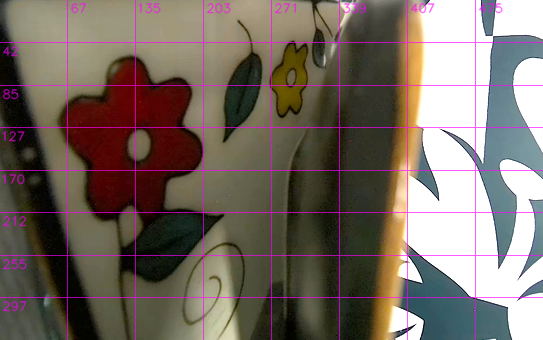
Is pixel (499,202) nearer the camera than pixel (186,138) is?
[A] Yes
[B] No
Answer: [B]
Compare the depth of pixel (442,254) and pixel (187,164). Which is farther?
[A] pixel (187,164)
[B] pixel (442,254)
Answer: [B]
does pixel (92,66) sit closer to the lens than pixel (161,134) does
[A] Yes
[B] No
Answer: [A]
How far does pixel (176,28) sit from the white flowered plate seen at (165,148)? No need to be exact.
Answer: 0.03 meters.
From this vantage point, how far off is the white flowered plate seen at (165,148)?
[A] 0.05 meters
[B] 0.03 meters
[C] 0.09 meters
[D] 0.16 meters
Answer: [C]
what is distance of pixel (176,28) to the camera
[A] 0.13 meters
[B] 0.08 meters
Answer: [B]
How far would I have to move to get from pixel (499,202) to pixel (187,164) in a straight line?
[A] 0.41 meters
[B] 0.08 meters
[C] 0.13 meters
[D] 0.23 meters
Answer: [A]
